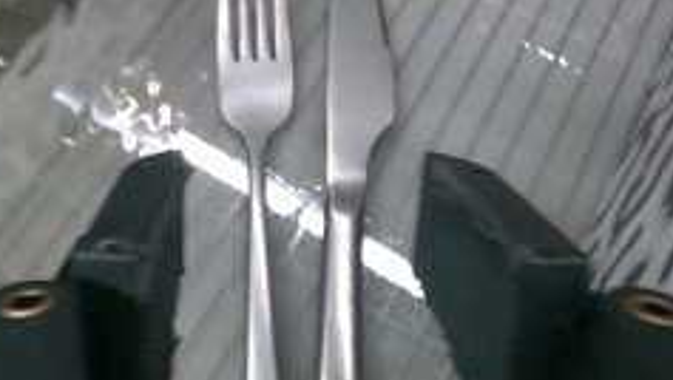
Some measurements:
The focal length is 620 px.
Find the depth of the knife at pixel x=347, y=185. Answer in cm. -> 18.1 cm
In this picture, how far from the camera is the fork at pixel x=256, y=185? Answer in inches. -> 7.1 in
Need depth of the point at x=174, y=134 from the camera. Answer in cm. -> 18.8 cm
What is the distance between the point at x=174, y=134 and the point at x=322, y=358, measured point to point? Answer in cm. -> 8.0 cm
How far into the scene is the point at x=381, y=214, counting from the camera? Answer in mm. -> 183 mm
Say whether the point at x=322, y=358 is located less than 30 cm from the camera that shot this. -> yes
